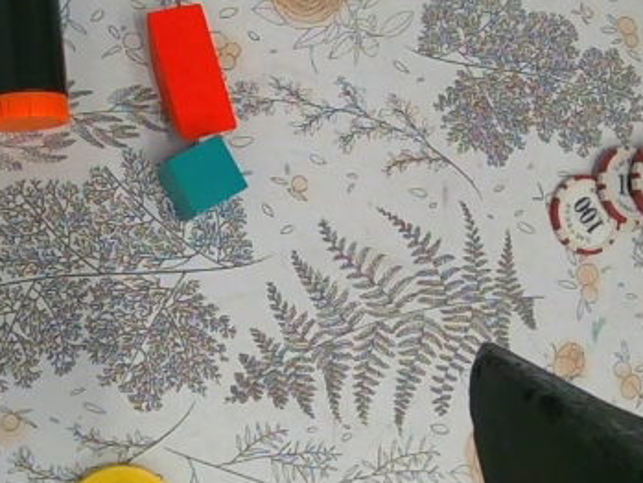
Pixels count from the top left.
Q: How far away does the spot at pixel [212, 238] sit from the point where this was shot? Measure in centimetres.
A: 33.8 cm.
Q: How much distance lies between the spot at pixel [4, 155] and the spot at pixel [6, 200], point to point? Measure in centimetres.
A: 1.8 cm.
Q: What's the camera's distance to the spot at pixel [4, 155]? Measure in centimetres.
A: 30.8 cm.
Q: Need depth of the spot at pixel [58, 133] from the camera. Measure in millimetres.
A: 317 mm.
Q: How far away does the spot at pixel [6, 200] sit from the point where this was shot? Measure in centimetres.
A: 30.7 cm.
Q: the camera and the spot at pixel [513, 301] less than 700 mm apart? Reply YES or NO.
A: YES.
